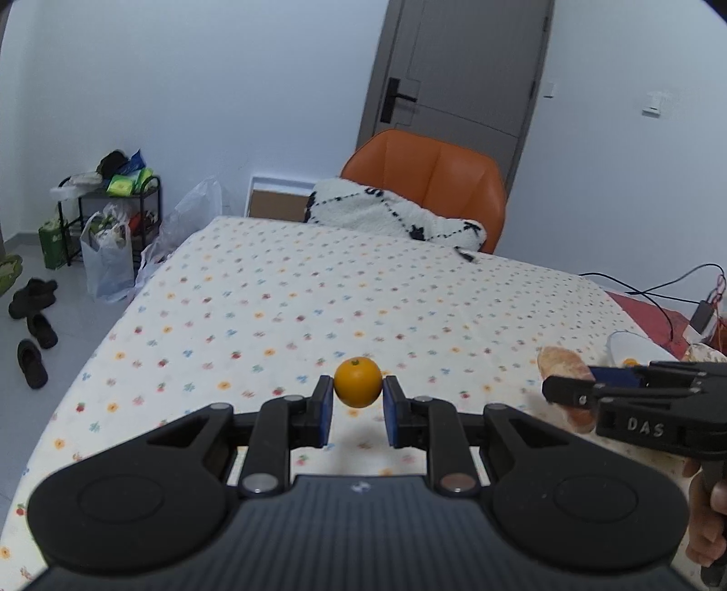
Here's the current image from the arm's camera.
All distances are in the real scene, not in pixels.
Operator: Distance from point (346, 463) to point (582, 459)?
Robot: about 6.0 inches
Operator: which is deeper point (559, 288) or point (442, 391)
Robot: point (559, 288)
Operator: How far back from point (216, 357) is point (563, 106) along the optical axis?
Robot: about 38.4 inches
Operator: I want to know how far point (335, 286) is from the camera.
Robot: about 14.1 inches
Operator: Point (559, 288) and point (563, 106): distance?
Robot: about 52.5 inches
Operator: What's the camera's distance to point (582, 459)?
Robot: about 2.3 inches
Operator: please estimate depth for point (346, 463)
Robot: about 7.3 inches
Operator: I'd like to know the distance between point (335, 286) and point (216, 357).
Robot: about 6.3 inches
